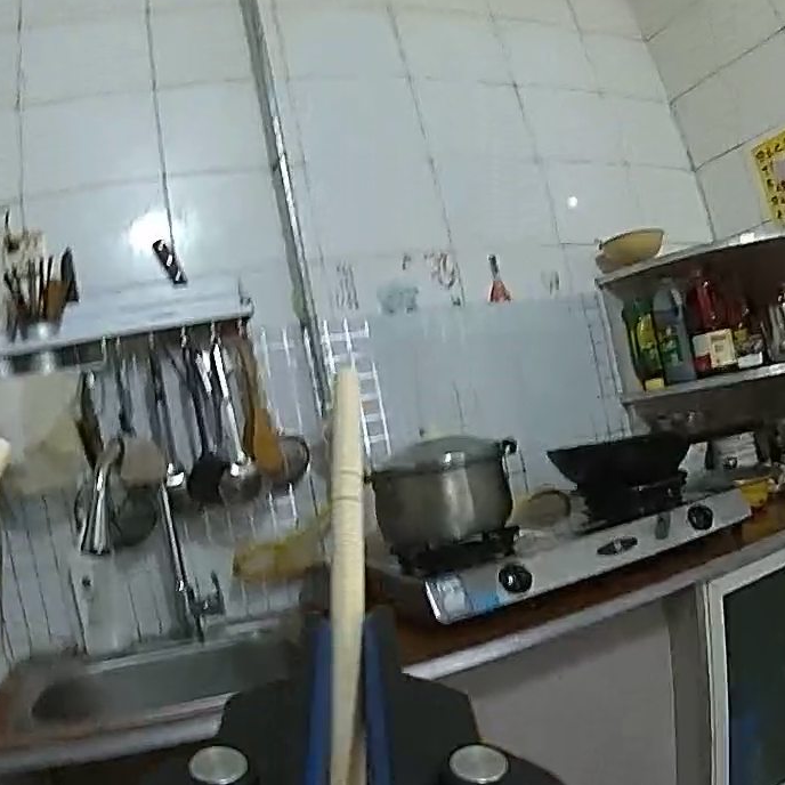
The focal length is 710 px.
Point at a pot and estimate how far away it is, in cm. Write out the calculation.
Pixel: (438, 492)
Edges: (435, 439), (459, 541)
Apparent span = √((459 - 435)² + (541 - 439)²) = 105 px
Real span ≈ 17.9 cm
Distance from the camera = focal length · real span / apparent span = 710 · 17.9 / 105 = 121.0 cm
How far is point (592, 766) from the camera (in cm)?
109.1
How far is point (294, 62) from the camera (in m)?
1.584
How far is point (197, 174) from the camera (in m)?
1.500
